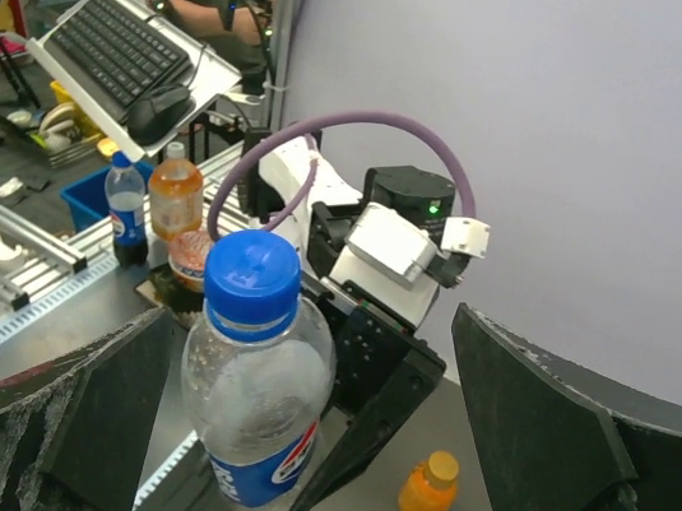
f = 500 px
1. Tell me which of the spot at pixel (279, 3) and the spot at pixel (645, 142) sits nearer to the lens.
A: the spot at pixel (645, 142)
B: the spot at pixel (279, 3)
A
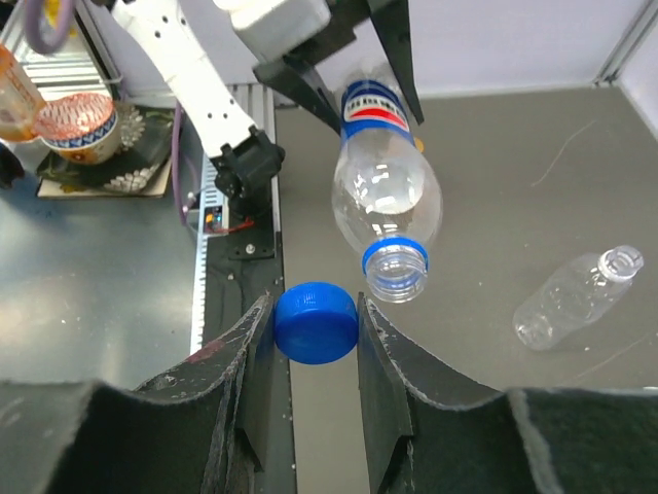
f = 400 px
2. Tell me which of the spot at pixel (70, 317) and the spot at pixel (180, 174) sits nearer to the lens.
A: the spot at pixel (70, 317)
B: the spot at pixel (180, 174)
A
